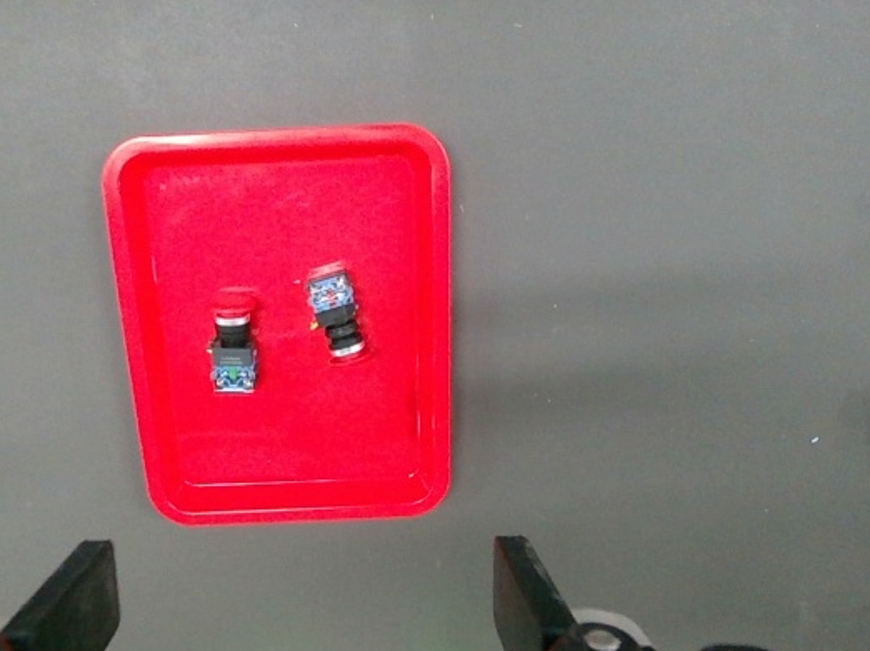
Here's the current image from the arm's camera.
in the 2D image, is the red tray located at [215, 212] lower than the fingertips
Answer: no
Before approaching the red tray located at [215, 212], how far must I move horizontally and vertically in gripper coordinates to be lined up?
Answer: 3.8 inches to the left; 5.1 inches up
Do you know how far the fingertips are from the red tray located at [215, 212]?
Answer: 15.8 inches
